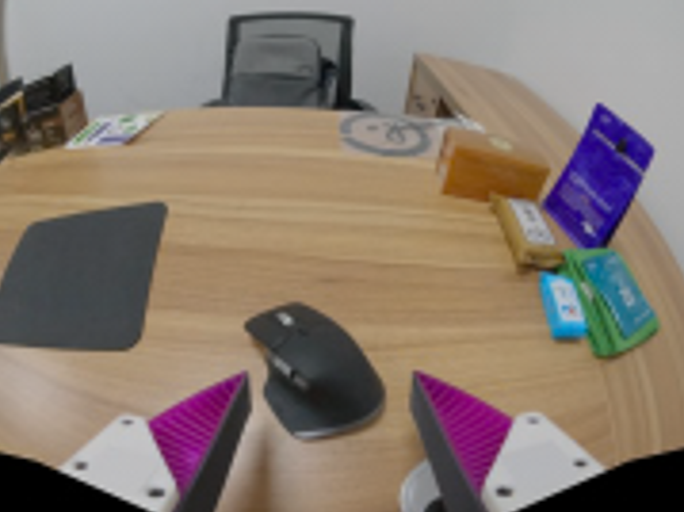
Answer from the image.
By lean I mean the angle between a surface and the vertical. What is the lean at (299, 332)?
69 degrees.
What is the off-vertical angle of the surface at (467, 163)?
2 degrees.
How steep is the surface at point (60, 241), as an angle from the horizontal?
1 degree.
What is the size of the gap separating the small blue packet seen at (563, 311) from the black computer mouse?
0.19 m.
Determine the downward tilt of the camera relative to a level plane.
47 degrees.
